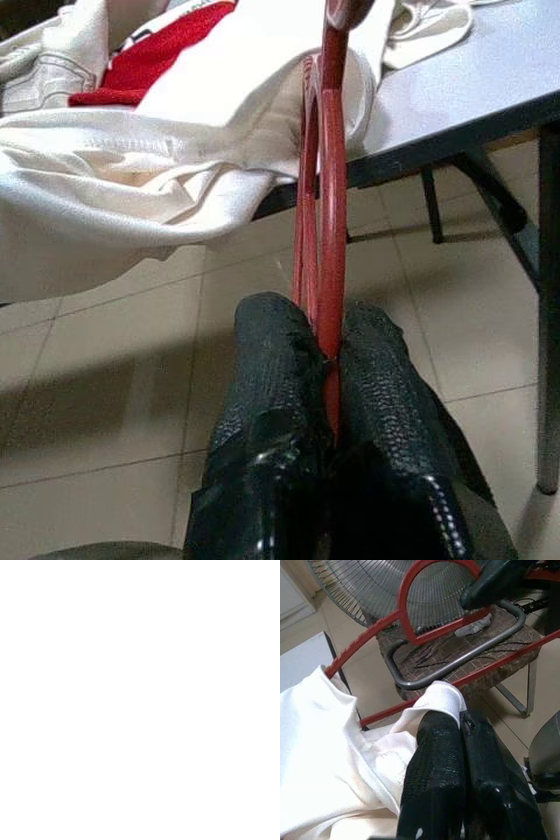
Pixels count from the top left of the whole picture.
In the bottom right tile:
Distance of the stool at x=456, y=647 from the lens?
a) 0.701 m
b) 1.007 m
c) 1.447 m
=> a)
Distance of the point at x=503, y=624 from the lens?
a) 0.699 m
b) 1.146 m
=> a)
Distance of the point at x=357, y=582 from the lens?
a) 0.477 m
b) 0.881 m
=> a)
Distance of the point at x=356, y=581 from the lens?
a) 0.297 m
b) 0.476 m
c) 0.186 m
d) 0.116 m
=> b)
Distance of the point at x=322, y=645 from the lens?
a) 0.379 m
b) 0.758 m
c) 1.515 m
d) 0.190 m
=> a)
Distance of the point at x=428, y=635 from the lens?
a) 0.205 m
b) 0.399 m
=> a)
